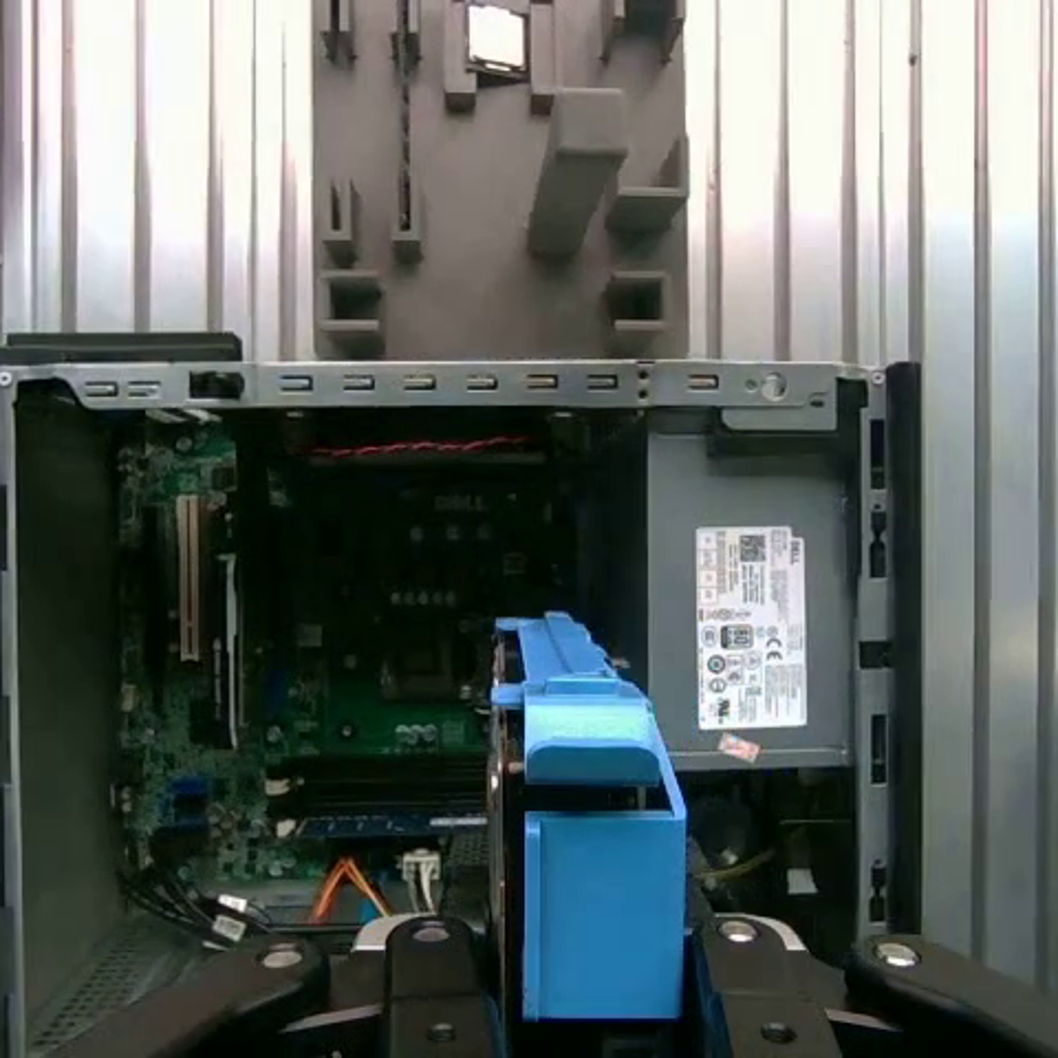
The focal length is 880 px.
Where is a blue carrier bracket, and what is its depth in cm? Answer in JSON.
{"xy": [607, 869], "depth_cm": 10.7}
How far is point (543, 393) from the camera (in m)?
0.317
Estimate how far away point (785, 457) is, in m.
0.337
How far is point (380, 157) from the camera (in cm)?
47.6
